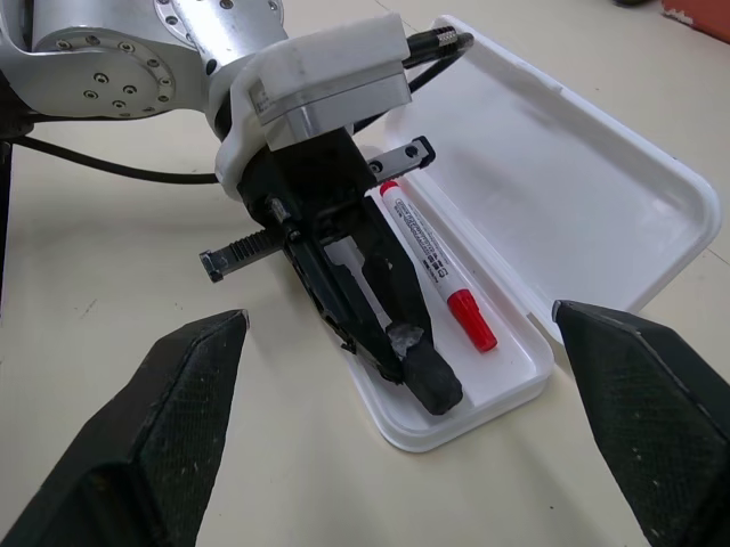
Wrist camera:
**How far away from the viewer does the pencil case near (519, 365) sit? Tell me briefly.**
The pencil case near (519, 365) sits about 22.1 cm away.

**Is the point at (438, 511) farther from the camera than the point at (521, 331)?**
No

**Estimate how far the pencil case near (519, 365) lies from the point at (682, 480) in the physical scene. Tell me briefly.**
Approximately 16.3 cm.

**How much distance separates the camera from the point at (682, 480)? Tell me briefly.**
Close to 6.3 cm.

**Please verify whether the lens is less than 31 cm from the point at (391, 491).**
Yes

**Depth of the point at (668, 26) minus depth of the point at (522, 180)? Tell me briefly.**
The point at (668, 26) is farther by 29.0 cm.

